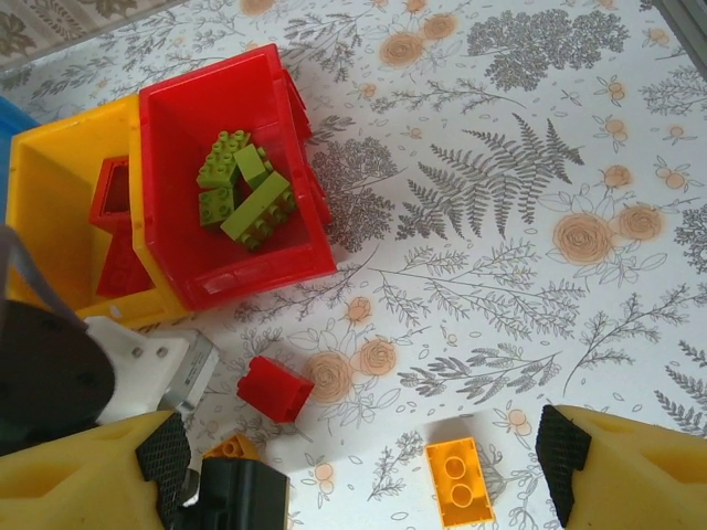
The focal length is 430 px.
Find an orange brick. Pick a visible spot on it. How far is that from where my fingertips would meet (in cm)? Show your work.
Where the fingertips would meet: at (362, 428), depth ≈ 9.3 cm
Orange brick: at (458, 481), depth ≈ 26.7 cm
Forward = object depth - fingertip depth = 26.7 - 9.3 = 17.4 cm
Right of the fingertips ≈ 6.3 cm
Down from the fingertips ≈ 10.0 cm
Total distance = sqrt(forward^2 + right^2 + down^2) = sqrt(17.4^2 + 6.3^2 + 10.0^2) = 21.0 cm
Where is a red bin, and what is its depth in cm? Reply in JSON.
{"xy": [260, 275], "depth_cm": 32.0}
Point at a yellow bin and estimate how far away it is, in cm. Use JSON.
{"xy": [44, 188], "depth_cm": 36.6}
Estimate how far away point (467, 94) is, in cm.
37.4
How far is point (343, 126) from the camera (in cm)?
39.1
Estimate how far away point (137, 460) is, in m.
0.07
